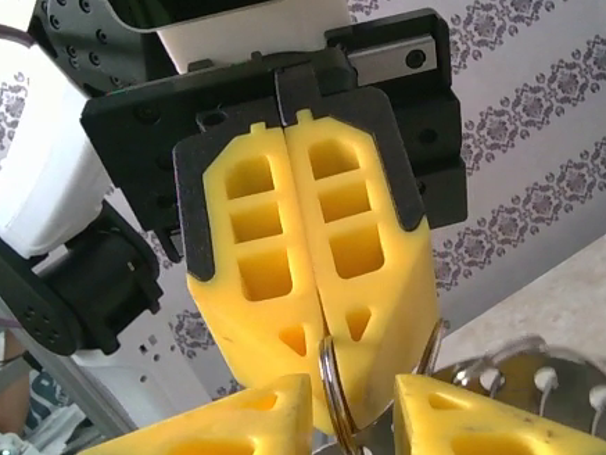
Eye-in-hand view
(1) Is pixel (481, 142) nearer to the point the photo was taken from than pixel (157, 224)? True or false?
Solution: False.
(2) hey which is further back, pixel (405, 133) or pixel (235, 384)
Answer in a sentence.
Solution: I think pixel (235, 384).
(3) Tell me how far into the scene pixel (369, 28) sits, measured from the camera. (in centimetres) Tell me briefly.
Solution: Somewhere near 15.1cm.
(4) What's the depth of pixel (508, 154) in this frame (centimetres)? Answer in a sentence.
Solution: The depth is 77.0cm.
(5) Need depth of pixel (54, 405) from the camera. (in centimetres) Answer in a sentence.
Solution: The camera is 151.3cm from pixel (54, 405).
